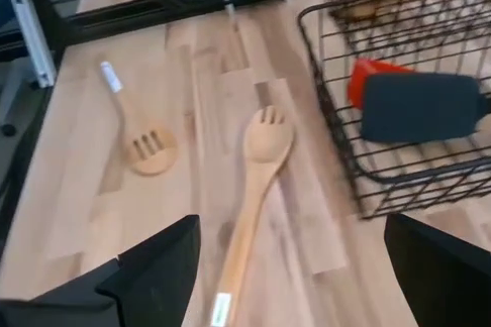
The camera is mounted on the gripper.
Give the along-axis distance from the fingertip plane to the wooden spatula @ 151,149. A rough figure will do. 30 centimetres.
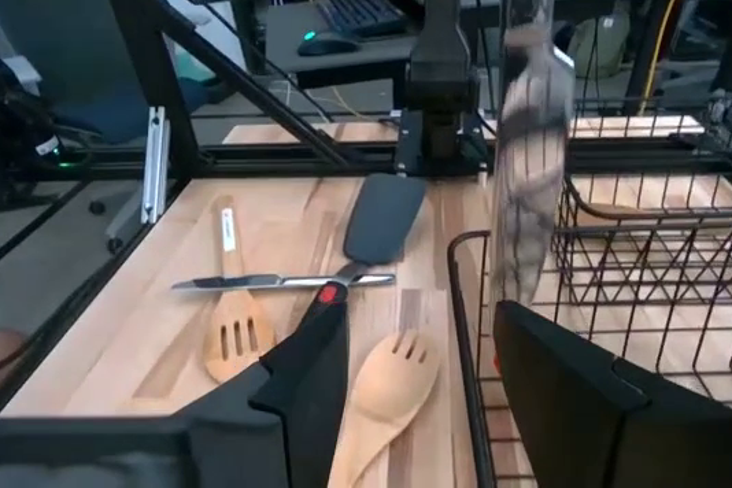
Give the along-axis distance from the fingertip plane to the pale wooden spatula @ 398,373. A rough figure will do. 20 centimetres.
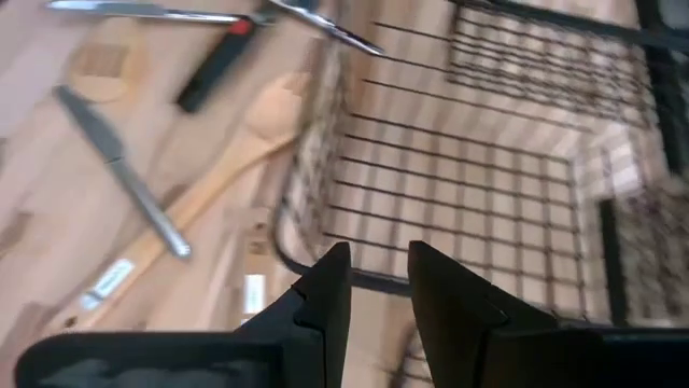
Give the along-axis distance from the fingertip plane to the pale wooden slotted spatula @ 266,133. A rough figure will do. 22 centimetres.
